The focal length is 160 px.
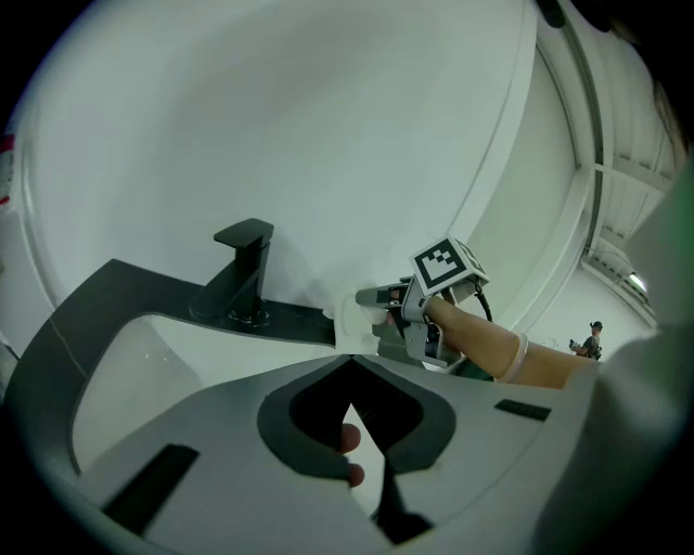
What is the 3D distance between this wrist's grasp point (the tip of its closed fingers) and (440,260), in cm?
14.1

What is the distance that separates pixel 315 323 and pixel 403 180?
339 mm

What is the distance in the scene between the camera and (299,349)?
0.293m

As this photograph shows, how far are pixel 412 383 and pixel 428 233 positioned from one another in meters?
0.347

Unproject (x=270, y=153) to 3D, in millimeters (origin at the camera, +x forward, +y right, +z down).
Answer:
(200, -119, -187)

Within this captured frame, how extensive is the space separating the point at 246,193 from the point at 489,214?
2.711 ft

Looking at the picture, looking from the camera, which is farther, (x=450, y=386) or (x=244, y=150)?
(x=244, y=150)

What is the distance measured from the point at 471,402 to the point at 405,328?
17.5 centimetres

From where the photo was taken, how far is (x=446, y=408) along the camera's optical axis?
0.048 meters

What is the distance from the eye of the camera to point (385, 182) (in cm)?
26.7

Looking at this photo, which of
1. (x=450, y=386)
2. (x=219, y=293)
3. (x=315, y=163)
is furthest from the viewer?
(x=315, y=163)

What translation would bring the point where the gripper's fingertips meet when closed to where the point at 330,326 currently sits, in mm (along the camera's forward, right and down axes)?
(240, -49, 59)

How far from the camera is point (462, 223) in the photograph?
0.349 metres

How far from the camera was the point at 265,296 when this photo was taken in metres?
0.328

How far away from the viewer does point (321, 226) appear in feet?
0.930

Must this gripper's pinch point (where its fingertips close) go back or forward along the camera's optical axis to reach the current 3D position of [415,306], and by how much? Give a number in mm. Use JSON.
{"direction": "forward", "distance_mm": 81}

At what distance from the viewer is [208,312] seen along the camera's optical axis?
0.436ft

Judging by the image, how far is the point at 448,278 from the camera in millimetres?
165

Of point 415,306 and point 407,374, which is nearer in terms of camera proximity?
point 407,374

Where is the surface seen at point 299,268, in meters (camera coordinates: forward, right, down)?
(0.316, -0.097, -0.016)

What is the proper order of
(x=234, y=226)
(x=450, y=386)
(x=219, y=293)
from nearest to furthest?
1. (x=450, y=386)
2. (x=219, y=293)
3. (x=234, y=226)

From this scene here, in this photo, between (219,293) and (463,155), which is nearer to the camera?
(219,293)

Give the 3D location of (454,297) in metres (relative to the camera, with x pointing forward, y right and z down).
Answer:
(0.198, 0.143, 0.029)

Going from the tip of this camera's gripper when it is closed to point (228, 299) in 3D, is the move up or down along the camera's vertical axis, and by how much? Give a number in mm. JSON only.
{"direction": "up", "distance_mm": 27}

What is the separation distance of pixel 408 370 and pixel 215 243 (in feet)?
1.113

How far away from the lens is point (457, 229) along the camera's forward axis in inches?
13.94

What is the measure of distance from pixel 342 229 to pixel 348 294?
0.141 meters
